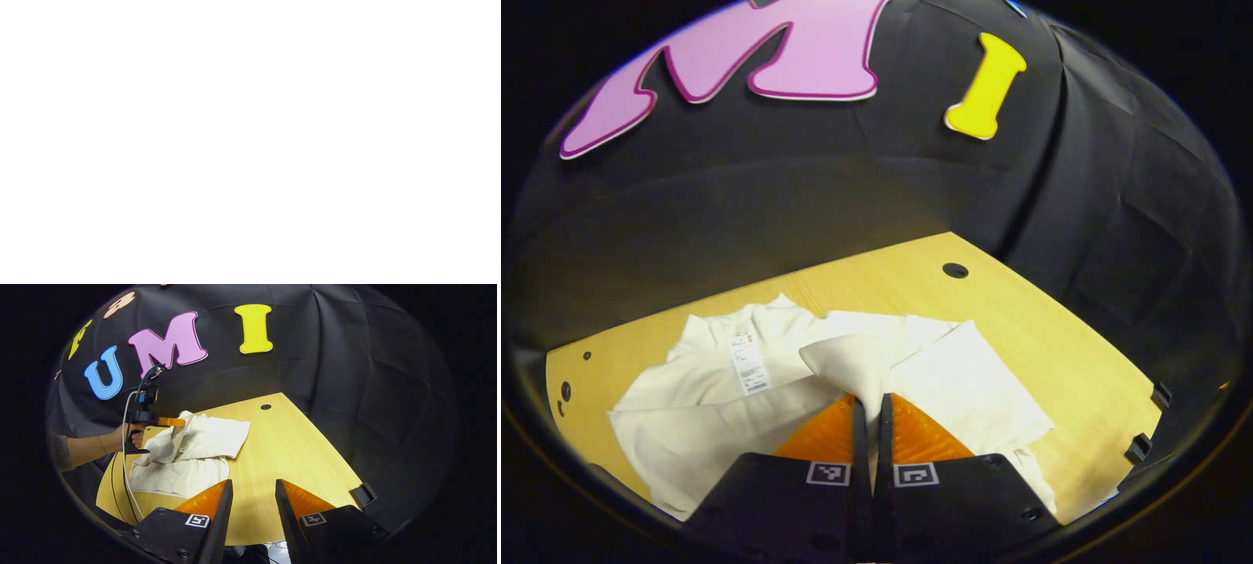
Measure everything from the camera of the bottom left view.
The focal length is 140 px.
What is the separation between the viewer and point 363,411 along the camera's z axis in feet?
1.721

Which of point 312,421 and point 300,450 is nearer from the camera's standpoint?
point 300,450

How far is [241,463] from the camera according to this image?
0.432 metres

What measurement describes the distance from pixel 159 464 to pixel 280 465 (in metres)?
0.460

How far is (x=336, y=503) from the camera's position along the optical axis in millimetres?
240

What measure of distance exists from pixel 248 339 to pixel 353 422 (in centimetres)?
72.3

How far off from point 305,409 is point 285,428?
0.397 m

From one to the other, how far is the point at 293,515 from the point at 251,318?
734 millimetres

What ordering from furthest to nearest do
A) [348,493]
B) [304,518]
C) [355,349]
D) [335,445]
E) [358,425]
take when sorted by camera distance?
[335,445] → [358,425] → [355,349] → [348,493] → [304,518]

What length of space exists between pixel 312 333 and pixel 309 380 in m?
0.320

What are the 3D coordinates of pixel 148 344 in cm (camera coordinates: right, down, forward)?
(-46.0, -40.9, 41.2)

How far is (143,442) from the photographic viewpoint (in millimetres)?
635

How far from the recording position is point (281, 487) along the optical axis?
5.17 inches

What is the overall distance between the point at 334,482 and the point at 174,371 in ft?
2.638

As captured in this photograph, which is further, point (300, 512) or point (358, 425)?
point (358, 425)

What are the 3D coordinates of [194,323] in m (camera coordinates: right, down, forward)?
(-0.239, -0.498, 0.431)

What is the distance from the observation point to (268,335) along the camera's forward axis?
21.55 inches

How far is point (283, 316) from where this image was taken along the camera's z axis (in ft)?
1.551

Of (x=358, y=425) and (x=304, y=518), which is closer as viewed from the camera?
(x=304, y=518)

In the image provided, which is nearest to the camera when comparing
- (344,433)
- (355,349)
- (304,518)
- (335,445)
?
(304,518)

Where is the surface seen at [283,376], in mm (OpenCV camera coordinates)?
(199, -305, 743)

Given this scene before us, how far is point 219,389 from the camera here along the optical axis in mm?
718

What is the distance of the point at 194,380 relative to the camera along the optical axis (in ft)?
2.099
